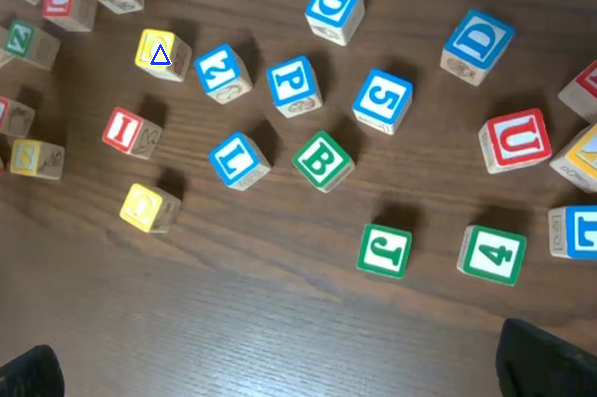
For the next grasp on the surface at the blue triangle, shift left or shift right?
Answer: Left.
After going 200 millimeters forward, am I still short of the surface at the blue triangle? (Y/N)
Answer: Y.
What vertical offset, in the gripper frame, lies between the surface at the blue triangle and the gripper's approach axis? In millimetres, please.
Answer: Up 43 millimeters.
